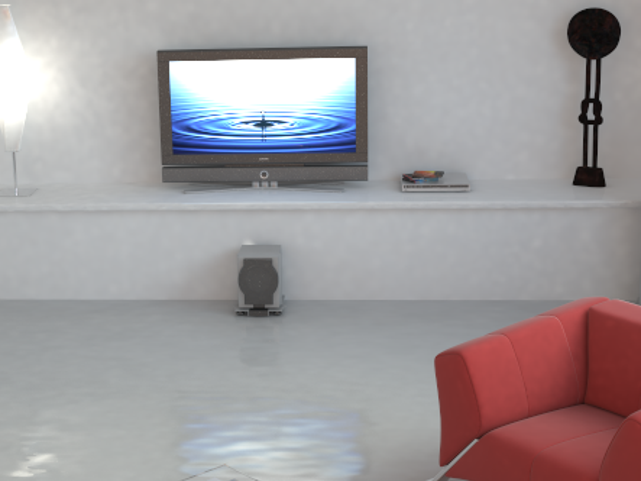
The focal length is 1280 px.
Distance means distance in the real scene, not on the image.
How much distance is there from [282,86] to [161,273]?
1437mm

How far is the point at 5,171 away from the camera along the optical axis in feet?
28.6

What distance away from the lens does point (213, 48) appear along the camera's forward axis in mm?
8454

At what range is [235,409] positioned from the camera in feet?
21.3

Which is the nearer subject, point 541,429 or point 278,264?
point 541,429

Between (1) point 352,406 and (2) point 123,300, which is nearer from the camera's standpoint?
(1) point 352,406

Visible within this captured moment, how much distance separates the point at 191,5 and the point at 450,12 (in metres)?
1.69

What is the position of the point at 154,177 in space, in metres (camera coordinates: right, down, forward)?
(-1.14, -0.43, 8.70)

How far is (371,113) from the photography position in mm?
8538

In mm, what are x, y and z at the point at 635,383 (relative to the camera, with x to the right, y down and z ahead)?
(1286, 582, 5388)

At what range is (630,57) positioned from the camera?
8.39 meters

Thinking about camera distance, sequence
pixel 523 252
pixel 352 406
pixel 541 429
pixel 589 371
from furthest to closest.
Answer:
pixel 523 252 → pixel 352 406 → pixel 589 371 → pixel 541 429

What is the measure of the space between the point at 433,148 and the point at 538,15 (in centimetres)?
109

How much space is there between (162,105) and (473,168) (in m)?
2.10

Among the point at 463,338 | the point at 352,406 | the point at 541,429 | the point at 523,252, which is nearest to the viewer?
the point at 541,429

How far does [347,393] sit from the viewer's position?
6690 millimetres

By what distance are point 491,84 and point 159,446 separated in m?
3.66

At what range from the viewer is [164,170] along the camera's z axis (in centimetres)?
842

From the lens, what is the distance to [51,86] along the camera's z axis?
8.55 meters

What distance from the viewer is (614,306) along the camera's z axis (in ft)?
18.6

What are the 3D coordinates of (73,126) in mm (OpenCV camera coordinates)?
(-1683, -773, 8623)

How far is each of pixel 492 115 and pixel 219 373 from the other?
2748mm

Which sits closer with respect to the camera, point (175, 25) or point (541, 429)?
point (541, 429)
